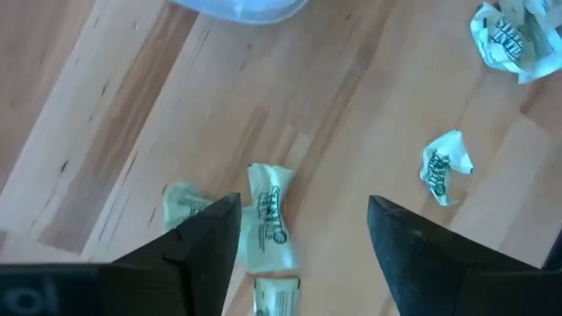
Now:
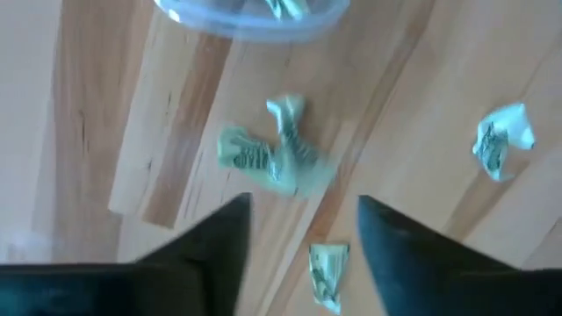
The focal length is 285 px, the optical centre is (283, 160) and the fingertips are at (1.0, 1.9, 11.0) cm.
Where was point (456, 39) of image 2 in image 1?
[400, 69]
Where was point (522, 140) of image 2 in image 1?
[462, 165]
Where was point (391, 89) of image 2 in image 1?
[344, 108]
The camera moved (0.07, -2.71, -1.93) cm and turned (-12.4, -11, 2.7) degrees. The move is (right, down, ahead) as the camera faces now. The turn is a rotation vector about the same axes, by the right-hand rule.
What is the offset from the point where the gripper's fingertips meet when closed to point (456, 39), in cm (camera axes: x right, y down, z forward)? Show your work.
In image 1: (400, 69)
Lens distortion: small
Corrected for the turn = (400, 69) rotated by (12.4, 11, -2.7) degrees = (481, -30)
Parallax in y = -30 − 39 = -69 px
Pixels from centre = -30 − 160 = -190 px
Depth = (focal length × move down − pixels from centre × move ahead) / parallax = (285 × (-2.71) − (-190) × (-1.93)) / (-69) = (-772.35 − 366.7) / (-69) = -1139.05 / (-69) = 16.5 cm
Right of the camera ≈ 10.2 cm
Down from the camera ≈ -7.1 cm
Offset = (right, down, depth) − fingertips = (10.2, -7.1, 16.5) − (1.0, 1.9, 11.0) = (9.2, -9.0, 5.5) cm
Would the fingertips close on that exact spot? no
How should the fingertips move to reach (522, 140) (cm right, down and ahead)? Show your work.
In image 1: (462, 165)
Lens distortion: small
Corrected for the turn = (462, 165) rotated by (12.4, 11, -2.7) degrees = (555, 86)
Parallax in y = 86 − 140 = -54 px
Pixels from centre = 86 − 160 = -74 px
Depth = (focal length × move down − pixels from centre × move ahead) / parallax = (285 × (-2.71) − (-74) × (-1.93)) / (-54) = (-772.35 − 142.82) / (-54) = -915.17 / (-54) = 16.9 cm
Right of the camera ≈ 14.4 cm
Down from the camera ≈ -1.2 cm
Offset = (right, down, depth) − fingertips = (14.4, -1.2, 16.9) − (1.0, 1.9, 11.0) = (13.4, -3.1, 5.9) cm
Would the fingertips close on that exact spot? no
